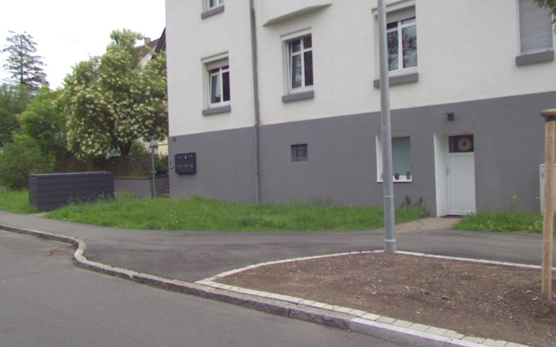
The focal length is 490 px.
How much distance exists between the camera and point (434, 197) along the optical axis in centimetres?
1131

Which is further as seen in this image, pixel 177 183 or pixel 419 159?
pixel 177 183

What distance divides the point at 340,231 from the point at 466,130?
14.5 feet

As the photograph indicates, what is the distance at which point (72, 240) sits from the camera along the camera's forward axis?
33.5 ft

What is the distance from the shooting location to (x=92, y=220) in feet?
42.5

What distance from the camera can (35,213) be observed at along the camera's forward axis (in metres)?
15.7

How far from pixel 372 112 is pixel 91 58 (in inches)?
542

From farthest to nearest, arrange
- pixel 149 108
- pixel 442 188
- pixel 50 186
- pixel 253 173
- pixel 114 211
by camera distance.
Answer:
pixel 149 108 → pixel 50 186 → pixel 253 173 → pixel 114 211 → pixel 442 188

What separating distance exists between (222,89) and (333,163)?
5552mm

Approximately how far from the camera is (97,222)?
1267 cm

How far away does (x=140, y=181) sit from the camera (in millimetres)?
20016

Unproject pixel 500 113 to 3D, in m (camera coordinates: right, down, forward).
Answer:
(4.68, -1.22, 10.30)

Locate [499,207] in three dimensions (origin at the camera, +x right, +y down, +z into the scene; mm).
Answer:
(4403, 661, 9780)

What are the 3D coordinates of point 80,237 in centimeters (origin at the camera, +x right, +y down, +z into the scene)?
(-401, 127, 995)

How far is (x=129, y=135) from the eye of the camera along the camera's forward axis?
818 inches

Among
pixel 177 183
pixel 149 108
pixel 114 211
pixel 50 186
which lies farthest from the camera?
pixel 149 108

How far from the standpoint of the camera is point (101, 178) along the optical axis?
18294 millimetres

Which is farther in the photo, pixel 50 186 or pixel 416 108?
pixel 50 186

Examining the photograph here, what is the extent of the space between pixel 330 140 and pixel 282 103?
7.09 feet

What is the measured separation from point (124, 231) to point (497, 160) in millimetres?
8128

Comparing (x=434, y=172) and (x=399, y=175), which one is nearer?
(x=434, y=172)

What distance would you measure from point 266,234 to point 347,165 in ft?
14.8

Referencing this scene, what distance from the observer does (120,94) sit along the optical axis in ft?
68.3
